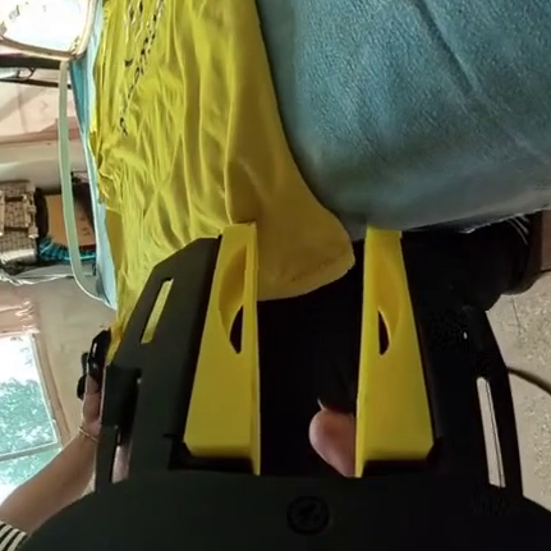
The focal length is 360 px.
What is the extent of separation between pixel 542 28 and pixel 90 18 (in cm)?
128.9

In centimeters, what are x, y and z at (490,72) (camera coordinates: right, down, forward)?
(7.0, -6.6, 9.2)

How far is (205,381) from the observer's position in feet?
0.24

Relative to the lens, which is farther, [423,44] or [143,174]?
[143,174]

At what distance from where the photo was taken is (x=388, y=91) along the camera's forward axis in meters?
0.12

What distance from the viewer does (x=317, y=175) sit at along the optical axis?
17.3cm

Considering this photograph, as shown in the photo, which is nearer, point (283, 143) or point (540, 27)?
point (540, 27)

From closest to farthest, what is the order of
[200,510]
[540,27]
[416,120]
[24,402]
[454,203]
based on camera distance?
1. [200,510]
2. [540,27]
3. [416,120]
4. [454,203]
5. [24,402]

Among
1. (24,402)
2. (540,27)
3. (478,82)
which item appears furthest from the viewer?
(24,402)

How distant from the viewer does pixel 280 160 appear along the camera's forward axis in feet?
0.57

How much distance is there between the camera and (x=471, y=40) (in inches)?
3.55

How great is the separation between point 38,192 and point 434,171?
2812 mm

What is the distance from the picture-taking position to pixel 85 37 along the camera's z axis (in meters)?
0.97

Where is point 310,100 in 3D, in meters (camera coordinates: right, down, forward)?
(0.016, -0.084, 0.159)

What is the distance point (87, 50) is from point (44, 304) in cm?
246.8

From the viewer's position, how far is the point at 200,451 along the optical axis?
6.4 cm

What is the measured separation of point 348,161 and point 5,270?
284.7 centimetres

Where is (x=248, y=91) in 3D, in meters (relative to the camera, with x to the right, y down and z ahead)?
(-0.016, -0.096, 0.174)

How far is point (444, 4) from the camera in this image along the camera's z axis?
9.1 centimetres

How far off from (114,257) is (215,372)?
2.257 ft

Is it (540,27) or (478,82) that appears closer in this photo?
(540,27)

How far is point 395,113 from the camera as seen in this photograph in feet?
0.42

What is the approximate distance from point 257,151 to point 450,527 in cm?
16.7
